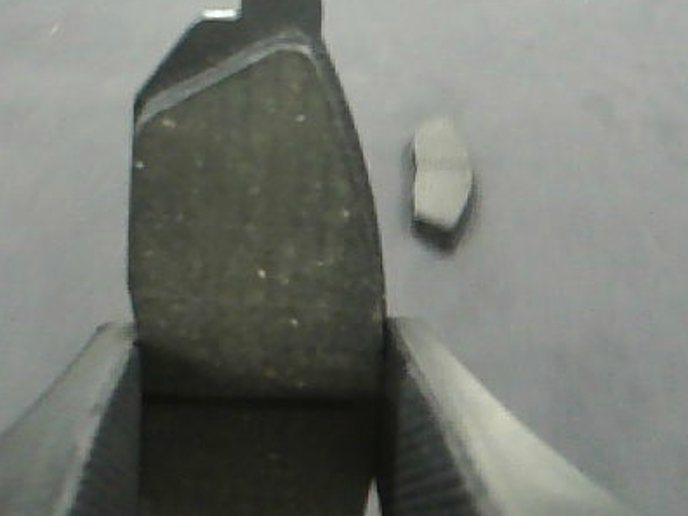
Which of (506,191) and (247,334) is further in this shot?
(506,191)

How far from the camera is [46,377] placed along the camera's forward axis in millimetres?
427

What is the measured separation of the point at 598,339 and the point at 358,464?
342mm

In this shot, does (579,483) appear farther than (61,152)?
No

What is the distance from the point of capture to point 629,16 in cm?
66.6

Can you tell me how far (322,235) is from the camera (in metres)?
0.11

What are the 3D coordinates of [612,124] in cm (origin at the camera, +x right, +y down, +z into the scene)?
(17.2, -8.7, 56.8)

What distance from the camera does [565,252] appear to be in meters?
0.48

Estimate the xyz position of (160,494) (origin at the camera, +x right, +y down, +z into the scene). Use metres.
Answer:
(-0.025, 0.032, 0.121)

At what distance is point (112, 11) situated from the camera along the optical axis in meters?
0.69

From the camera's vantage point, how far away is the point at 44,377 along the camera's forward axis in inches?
16.81

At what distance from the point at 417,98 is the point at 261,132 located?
19.53 inches

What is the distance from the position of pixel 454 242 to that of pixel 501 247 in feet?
0.08

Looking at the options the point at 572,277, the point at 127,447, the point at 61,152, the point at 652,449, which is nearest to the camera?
the point at 127,447

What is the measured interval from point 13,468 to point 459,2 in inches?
25.95

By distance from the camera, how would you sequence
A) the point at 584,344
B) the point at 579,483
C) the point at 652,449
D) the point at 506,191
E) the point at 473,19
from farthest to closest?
1. the point at 473,19
2. the point at 506,191
3. the point at 584,344
4. the point at 652,449
5. the point at 579,483

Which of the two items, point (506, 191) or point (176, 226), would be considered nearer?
point (176, 226)

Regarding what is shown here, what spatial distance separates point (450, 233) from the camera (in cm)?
48.5

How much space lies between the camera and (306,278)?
0.378 ft

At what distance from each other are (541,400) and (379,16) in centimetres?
37.1

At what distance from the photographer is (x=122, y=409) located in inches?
4.13

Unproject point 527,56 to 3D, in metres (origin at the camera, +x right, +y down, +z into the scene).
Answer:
(0.133, -0.147, 0.628)
